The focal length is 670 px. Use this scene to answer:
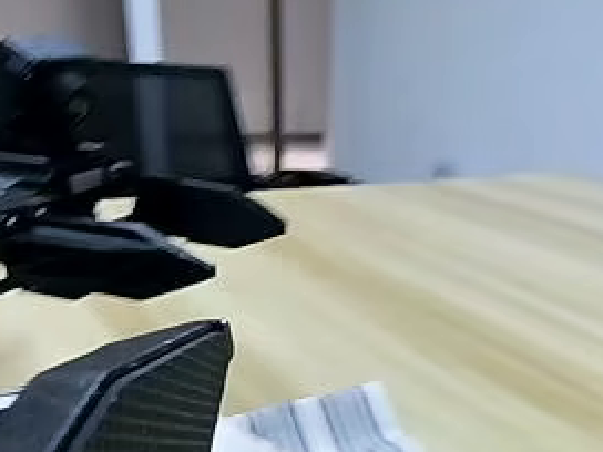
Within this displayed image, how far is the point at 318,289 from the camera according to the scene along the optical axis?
50.9cm

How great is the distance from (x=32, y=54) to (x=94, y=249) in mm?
88

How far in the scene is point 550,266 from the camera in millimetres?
558

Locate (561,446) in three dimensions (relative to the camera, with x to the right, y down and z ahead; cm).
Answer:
(12.4, 10.7, 30.1)

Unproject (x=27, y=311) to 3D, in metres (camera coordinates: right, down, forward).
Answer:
(-0.171, 0.057, 0.474)

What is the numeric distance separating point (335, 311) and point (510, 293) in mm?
138

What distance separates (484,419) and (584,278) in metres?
0.252

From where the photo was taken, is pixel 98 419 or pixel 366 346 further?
pixel 366 346

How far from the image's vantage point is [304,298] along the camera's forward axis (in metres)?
0.495

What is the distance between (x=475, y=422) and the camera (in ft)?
1.064

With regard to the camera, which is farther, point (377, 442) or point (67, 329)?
point (67, 329)

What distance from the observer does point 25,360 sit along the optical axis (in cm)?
40.7

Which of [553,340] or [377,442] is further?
[553,340]

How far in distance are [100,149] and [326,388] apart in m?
0.161

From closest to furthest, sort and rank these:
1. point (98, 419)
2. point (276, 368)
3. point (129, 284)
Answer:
point (98, 419) < point (129, 284) < point (276, 368)

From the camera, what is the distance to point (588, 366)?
37.9 cm

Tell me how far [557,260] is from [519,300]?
0.111 meters

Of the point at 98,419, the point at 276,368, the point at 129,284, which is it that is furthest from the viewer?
the point at 276,368

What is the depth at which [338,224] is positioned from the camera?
677 millimetres

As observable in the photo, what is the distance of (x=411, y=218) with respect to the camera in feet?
2.321

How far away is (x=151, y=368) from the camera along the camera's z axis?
8.0 centimetres

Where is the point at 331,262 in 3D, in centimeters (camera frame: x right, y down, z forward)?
(2.5, 3.1, 57.2)

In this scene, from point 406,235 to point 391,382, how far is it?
0.292 m
